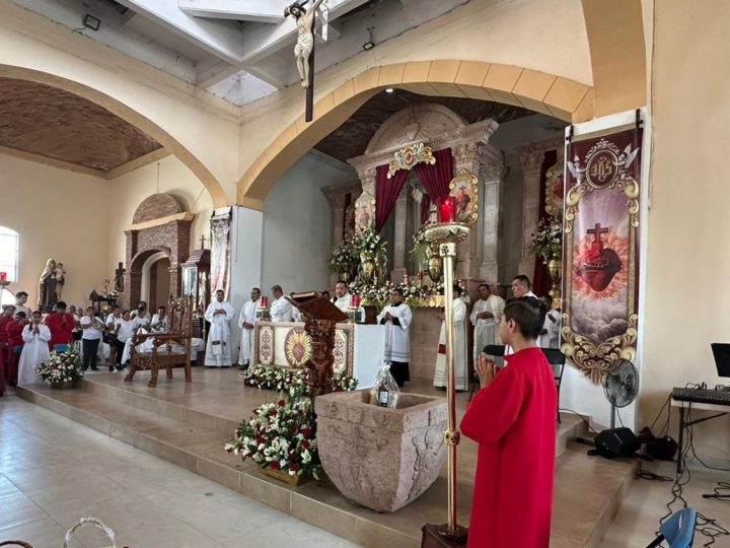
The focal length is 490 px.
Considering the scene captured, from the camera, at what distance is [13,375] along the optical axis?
8.55 metres

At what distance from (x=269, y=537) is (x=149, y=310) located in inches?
501

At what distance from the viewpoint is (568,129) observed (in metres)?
5.90

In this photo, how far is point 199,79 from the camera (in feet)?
30.9

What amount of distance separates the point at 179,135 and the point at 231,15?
2694 mm

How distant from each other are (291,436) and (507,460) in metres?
2.10

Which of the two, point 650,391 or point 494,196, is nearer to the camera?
point 650,391

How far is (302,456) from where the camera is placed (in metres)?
3.81

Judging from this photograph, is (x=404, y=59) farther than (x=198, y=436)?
Yes

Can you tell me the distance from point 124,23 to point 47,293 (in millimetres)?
9201

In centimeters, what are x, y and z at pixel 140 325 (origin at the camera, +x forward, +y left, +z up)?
(1017, 478, -109)

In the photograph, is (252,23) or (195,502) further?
(252,23)

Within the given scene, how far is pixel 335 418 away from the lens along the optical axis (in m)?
3.46

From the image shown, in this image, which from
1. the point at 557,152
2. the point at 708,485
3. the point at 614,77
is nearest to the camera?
the point at 708,485

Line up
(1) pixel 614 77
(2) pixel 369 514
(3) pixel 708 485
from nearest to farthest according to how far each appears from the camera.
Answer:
(2) pixel 369 514, (3) pixel 708 485, (1) pixel 614 77

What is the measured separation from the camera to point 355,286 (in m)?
9.71

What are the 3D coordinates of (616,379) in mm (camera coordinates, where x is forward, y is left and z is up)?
(5191, -2612, -1090)

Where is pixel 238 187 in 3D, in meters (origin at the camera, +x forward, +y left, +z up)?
(10.36, 2.72, 1.86)

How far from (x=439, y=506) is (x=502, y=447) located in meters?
1.41

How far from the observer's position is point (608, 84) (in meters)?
5.57

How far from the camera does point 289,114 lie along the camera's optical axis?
9.44 metres

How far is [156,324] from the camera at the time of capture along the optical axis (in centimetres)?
1047

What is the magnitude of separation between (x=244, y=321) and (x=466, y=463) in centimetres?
623
